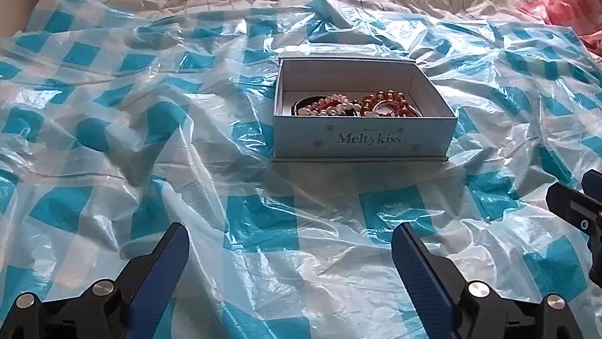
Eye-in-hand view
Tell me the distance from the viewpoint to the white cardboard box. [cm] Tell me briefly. 27.0cm from the camera.
